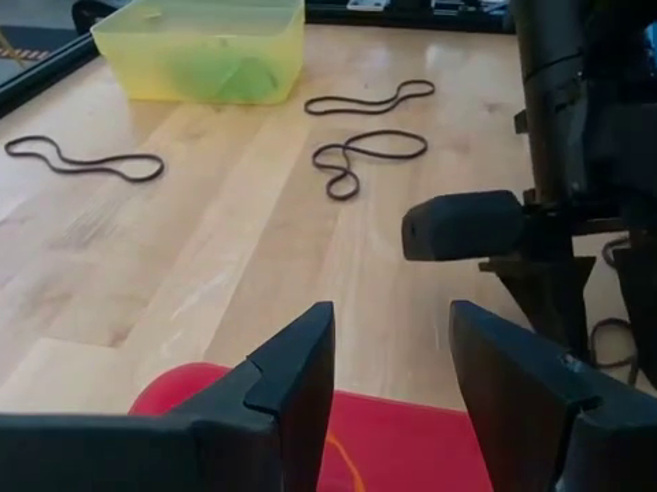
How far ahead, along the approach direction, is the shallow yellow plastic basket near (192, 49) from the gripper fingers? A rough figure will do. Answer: It's 34 cm.
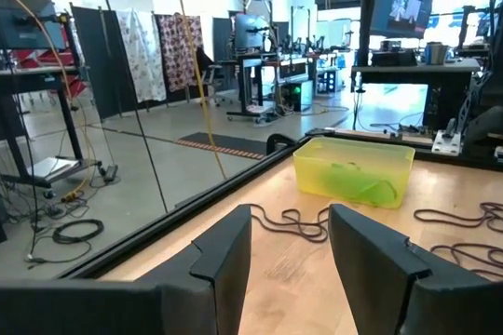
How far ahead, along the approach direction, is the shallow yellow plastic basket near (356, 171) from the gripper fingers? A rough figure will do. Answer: It's 34 cm.
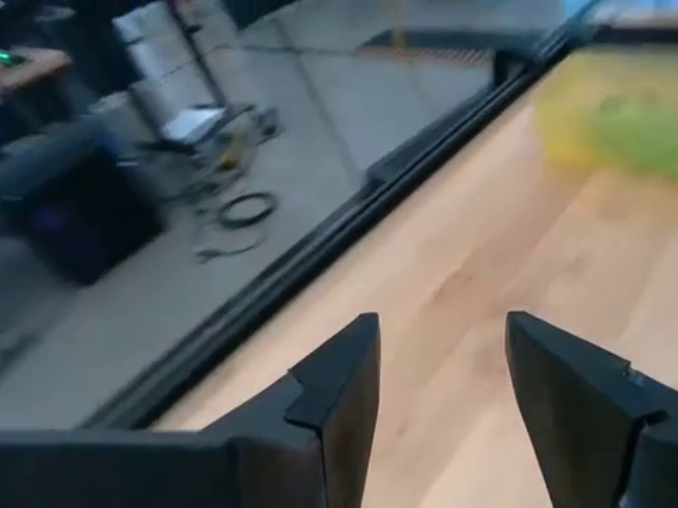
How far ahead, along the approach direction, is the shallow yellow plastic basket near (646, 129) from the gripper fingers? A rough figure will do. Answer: It's 32 cm.
